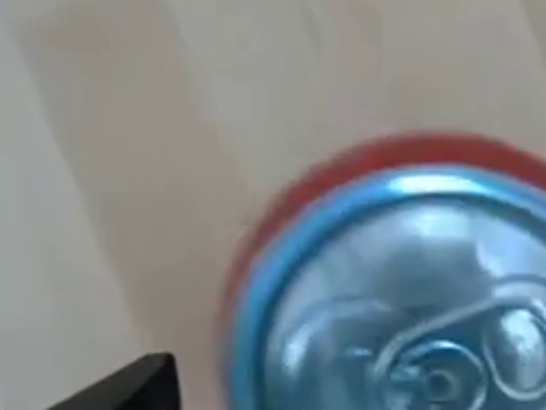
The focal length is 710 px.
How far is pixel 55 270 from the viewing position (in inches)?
9.13

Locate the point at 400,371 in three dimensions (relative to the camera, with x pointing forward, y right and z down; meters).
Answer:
(0.102, 0.019, 0.024)

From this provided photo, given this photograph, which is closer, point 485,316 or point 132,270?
point 485,316

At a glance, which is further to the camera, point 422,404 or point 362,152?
point 362,152

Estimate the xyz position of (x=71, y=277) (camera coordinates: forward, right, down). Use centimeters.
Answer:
(23.1, -6.2, 2.3)

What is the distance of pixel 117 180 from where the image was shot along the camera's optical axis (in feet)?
0.749

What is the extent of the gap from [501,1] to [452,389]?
14.2 cm

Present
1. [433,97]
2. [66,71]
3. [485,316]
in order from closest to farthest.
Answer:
[485,316] < [433,97] < [66,71]

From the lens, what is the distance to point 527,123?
205mm

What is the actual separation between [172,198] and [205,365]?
5.3cm

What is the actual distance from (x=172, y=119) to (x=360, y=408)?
14.1 centimetres

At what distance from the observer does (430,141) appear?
0.210m

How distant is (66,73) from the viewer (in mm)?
232

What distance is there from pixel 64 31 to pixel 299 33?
7.3 centimetres

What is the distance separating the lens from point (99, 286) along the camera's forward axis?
0.229m

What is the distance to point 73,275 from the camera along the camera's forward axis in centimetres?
23.1

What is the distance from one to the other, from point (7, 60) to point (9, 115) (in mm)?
17

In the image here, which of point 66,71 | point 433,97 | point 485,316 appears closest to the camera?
point 485,316

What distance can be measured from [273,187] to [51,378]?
94 mm

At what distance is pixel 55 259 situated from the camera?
23.2 cm

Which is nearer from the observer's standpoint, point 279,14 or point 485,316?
point 485,316

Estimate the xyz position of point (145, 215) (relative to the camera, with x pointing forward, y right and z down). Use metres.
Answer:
(0.226, -0.038, 0.004)

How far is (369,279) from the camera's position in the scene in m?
0.102
